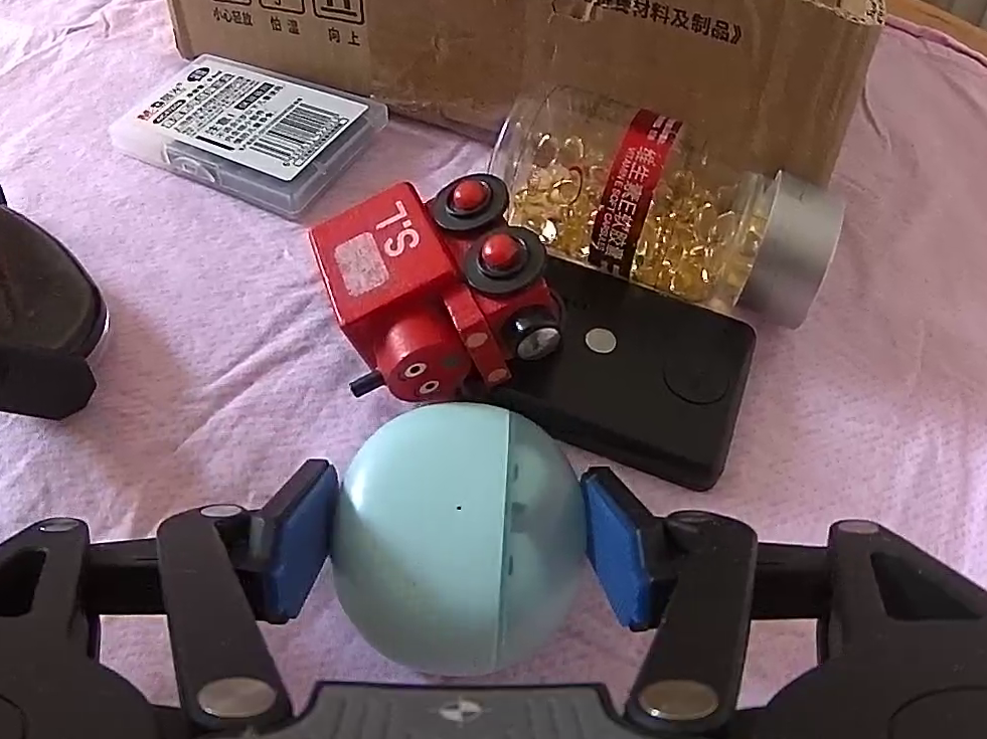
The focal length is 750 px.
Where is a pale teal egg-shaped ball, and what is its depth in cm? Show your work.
Position in the image: (460, 519)
Edge pixels: (332, 539), (585, 539)
Apparent size = 585 - 332 = 253 px
Real size ≈ 4.4 cm
Distance = focal length * real size / apparent size = 750 * 4.4 / 253 = 13.0 cm
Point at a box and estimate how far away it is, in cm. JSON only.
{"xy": [437, 14], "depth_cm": 22.0}
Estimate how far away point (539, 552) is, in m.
0.119
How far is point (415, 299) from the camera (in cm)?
16.7
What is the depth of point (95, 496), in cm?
16.3
